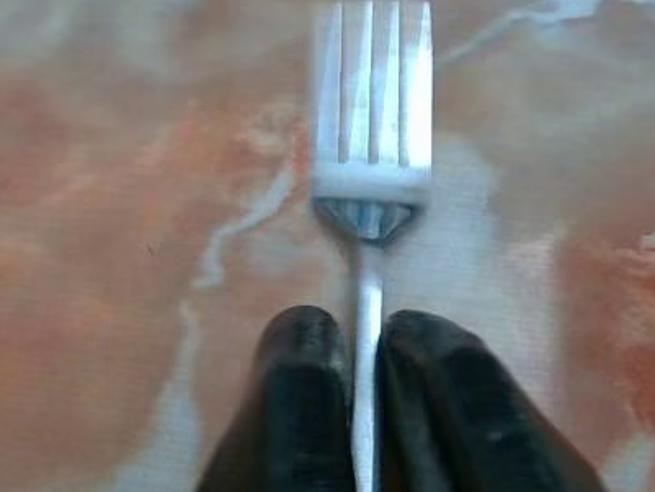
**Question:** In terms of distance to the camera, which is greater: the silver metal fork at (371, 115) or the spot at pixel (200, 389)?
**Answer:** The silver metal fork at (371, 115).

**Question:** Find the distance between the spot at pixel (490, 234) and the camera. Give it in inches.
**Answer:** About 4.8 inches.

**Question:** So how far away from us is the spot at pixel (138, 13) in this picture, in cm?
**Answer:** About 15.6 centimetres.

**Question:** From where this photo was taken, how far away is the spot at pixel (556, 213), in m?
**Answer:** About 0.125 metres.

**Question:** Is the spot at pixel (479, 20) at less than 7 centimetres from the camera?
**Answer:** No.

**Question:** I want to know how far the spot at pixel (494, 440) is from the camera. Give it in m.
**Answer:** About 0.067 metres.

